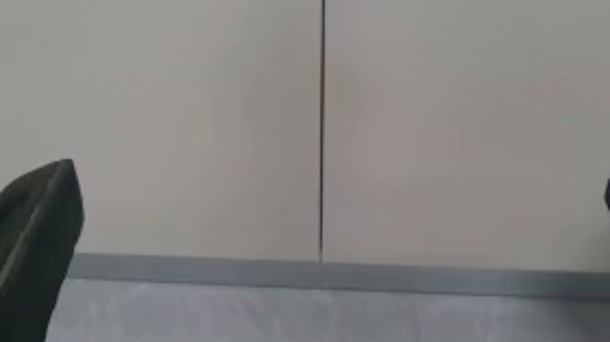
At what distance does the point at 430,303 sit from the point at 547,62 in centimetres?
43.4

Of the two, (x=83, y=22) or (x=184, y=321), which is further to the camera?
(x=184, y=321)

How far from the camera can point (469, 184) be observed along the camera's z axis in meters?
0.793

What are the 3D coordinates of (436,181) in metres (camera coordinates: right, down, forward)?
(0.145, 0.012, 0.792)

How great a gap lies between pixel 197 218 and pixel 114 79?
0.683 feet

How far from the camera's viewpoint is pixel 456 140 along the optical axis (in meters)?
0.752

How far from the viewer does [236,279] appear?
1.016m

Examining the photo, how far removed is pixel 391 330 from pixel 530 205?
0.273 m

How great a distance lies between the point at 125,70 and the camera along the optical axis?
2.315ft

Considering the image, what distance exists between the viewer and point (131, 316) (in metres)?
0.981

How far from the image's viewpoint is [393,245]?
0.869m

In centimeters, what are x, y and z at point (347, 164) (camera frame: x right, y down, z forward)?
(4.6, -0.7, 78.2)

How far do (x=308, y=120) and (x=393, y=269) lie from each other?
0.333 m

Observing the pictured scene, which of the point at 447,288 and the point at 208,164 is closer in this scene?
the point at 208,164

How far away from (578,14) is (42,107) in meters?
0.531

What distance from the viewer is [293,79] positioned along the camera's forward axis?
70.7 cm

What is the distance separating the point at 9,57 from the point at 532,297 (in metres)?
0.743

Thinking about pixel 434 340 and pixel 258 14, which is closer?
pixel 258 14

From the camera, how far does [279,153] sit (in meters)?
0.772

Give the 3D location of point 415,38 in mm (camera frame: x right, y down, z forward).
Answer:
(101, -123, 669)

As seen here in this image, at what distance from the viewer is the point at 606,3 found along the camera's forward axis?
638mm
